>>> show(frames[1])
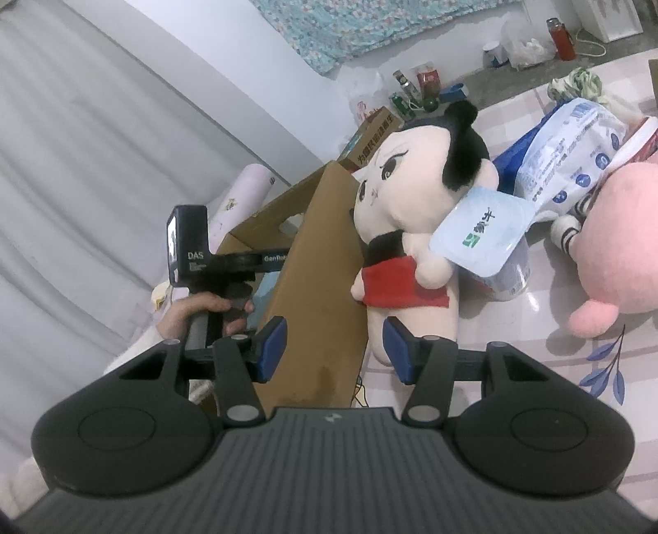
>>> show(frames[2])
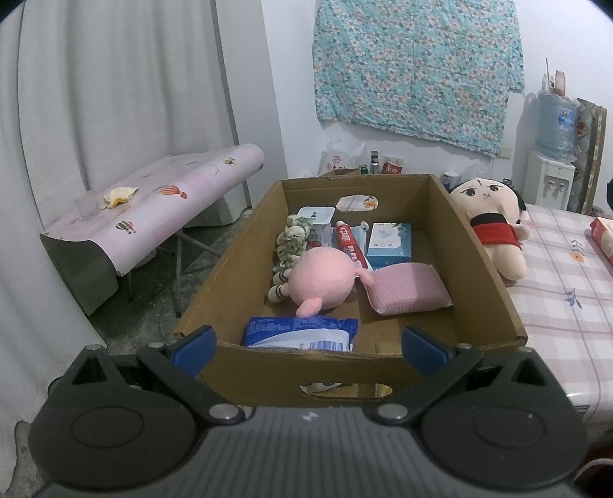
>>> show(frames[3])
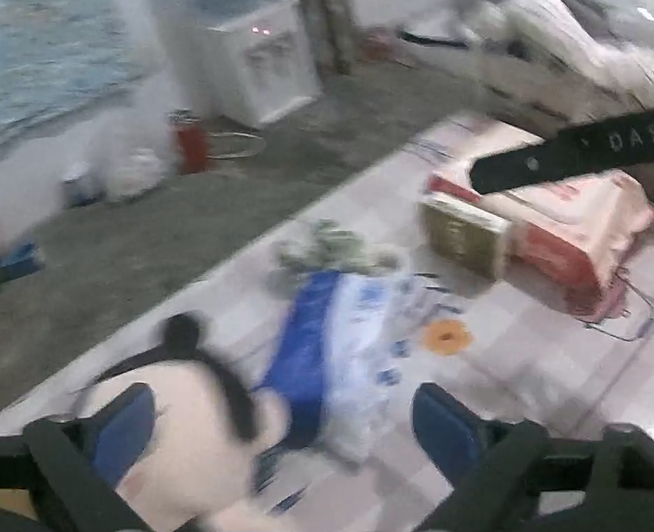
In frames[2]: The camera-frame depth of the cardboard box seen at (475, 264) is 0.253 m.
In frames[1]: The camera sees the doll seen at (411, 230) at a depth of 0.229 m.
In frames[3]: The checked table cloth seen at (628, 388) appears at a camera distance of 0.306 m.
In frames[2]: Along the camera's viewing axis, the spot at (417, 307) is 0.310 m out.
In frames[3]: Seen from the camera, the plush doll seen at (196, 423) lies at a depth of 0.259 m.
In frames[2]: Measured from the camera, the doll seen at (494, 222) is 0.337 m away.
